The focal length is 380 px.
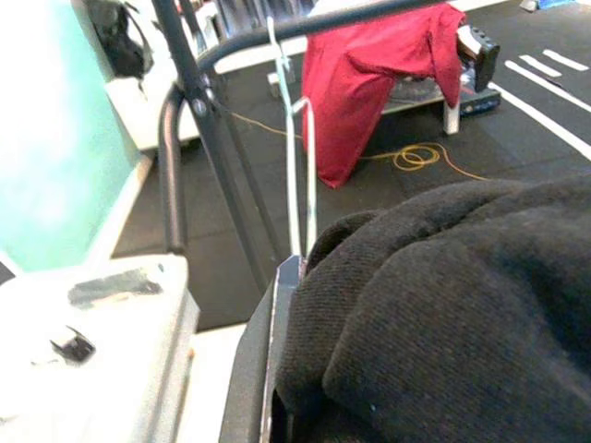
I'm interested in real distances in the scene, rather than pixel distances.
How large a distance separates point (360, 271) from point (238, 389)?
0.105 feet

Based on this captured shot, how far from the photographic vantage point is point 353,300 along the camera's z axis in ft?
0.21

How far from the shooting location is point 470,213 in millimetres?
71

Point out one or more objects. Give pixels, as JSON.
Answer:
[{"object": "grey bench", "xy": [84, 351]}]

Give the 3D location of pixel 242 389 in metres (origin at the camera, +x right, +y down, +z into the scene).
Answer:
(-0.010, 0.031, 0.069)

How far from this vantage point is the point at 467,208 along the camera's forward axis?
73 millimetres

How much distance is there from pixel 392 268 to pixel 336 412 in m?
0.03

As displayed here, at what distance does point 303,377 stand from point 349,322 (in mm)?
12

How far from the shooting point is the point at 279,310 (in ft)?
0.26

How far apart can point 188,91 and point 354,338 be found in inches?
18.29

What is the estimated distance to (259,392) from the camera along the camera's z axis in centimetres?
6.7

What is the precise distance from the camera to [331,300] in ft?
0.21

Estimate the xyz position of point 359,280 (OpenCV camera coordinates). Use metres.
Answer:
(0.011, 0.010, 0.064)

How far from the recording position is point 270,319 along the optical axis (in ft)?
0.25

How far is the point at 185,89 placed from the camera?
1.517 feet
